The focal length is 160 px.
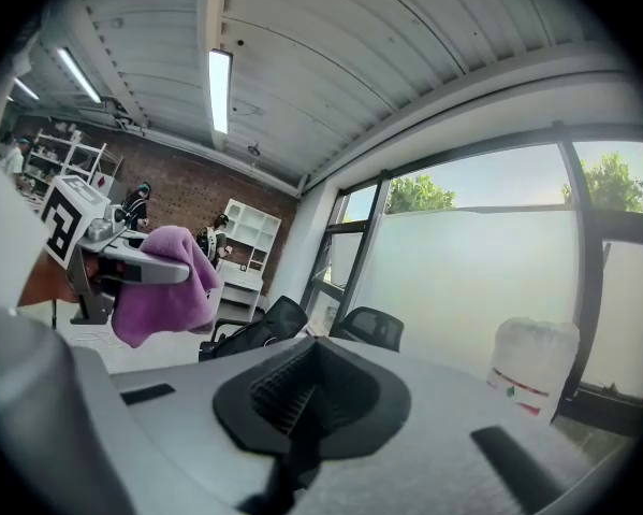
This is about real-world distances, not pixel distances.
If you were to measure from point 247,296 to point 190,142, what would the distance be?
291.2cm

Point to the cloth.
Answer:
(160, 292)

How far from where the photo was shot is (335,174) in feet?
7.247

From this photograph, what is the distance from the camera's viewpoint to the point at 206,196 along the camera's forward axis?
8.316 feet

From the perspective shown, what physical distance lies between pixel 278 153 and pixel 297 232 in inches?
55.70

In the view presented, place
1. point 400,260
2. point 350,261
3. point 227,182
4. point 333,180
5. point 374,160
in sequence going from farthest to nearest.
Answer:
point 227,182, point 333,180, point 350,261, point 374,160, point 400,260

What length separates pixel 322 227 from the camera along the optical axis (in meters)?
2.443

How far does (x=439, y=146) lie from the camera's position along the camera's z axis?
3.460 feet

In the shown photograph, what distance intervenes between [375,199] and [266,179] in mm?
2092

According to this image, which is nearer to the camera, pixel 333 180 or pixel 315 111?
pixel 315 111

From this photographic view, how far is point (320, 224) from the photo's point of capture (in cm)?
242.1

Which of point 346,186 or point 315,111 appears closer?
point 315,111

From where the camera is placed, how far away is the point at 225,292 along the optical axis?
2.686m

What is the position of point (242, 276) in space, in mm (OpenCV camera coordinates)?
(-1342, 327, 2558)

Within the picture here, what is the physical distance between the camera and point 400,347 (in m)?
1.057

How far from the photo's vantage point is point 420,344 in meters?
0.942

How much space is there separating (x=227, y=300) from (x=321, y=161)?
297.8 centimetres

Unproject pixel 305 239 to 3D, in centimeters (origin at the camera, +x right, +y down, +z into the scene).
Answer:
(-23.7, -27.1, 237.2)
